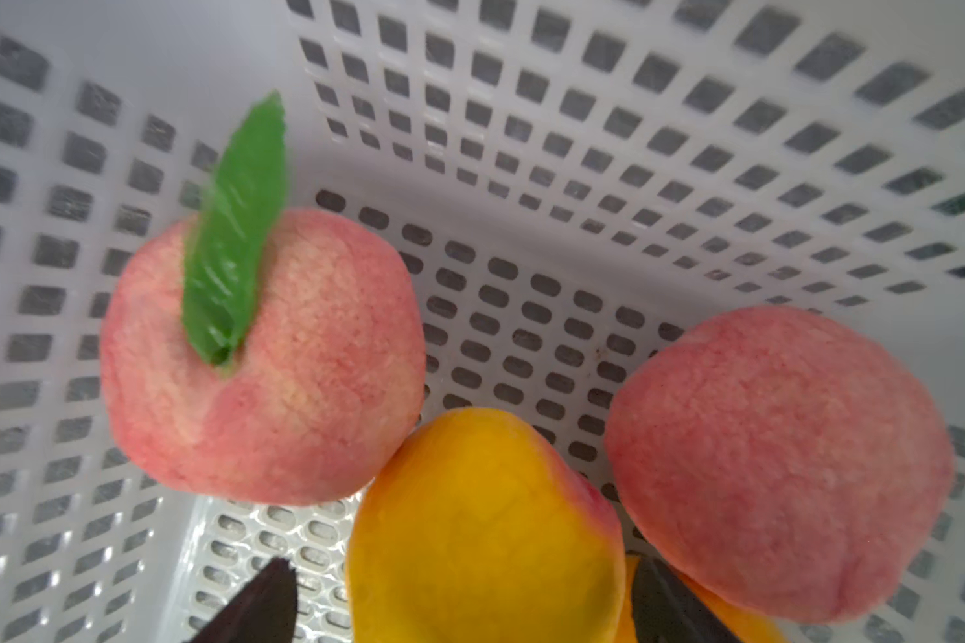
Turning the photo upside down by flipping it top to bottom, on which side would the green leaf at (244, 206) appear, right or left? Left
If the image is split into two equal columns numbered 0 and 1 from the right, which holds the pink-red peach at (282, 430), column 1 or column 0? Column 1
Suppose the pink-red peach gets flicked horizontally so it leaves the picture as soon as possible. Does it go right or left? Left
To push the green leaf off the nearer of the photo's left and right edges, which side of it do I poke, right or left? Right
